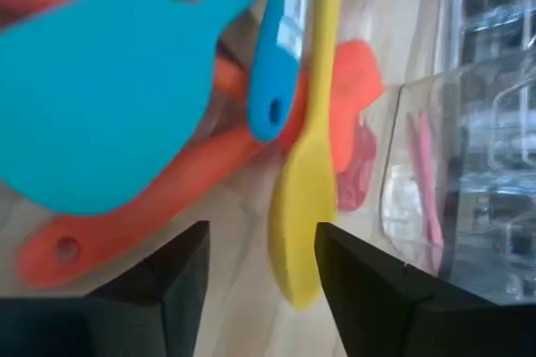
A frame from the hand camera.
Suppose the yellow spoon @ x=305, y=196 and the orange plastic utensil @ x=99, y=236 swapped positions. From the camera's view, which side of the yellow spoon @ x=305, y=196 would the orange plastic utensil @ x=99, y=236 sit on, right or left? Right.
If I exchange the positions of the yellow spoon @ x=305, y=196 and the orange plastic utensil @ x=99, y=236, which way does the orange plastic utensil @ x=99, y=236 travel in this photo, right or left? Right.
